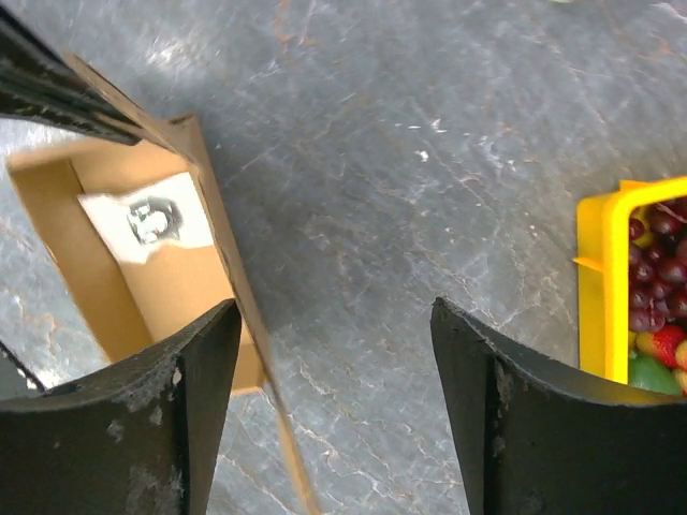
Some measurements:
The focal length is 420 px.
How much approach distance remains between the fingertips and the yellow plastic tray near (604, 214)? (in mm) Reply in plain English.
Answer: 138 mm ahead.
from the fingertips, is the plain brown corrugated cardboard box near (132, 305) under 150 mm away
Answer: nope
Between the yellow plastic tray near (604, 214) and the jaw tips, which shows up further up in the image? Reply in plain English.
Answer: The yellow plastic tray near (604, 214) is further up in the image.
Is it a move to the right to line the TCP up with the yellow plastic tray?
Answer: yep
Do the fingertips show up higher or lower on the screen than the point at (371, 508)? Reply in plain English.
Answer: In the frame, the fingertips appear higher than the point at (371, 508).
